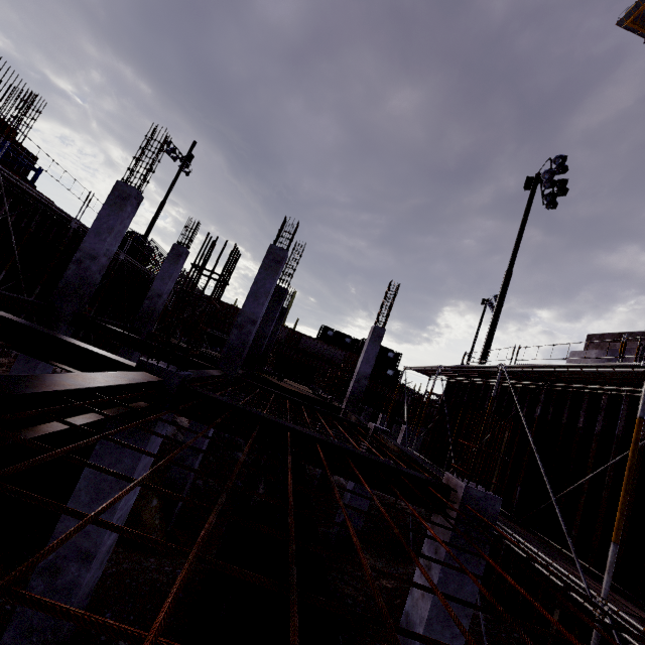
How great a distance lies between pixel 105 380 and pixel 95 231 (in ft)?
27.8

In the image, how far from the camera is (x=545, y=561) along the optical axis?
20.2 feet

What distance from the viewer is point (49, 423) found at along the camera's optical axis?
264cm

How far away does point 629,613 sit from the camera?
493cm

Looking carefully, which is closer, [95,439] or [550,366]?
[95,439]

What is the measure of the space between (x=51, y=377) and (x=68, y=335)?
8699 mm

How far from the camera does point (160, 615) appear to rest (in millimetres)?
1033

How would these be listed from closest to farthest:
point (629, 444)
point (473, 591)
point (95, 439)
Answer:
point (95, 439)
point (473, 591)
point (629, 444)

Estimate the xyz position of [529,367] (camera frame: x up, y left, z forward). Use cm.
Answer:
(-122, -561, 874)

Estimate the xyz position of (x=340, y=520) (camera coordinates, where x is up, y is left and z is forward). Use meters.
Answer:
(-5.69, -0.51, 9.27)

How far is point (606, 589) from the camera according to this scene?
5.00 m

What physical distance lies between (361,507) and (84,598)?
22.2 ft

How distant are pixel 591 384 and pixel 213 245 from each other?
9751 millimetres

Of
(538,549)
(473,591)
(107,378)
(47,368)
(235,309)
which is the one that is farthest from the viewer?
(235,309)

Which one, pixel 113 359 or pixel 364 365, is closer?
pixel 113 359

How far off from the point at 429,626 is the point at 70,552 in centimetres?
482

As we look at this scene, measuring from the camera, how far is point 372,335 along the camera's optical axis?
15.1 meters

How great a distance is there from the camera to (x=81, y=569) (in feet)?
13.3

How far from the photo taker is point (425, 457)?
1506 cm

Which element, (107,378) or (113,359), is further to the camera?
(113,359)

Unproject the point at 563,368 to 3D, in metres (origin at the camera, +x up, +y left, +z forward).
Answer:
(-1.11, -5.83, 7.79)

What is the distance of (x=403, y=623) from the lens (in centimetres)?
484

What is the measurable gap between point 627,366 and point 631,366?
0.08m
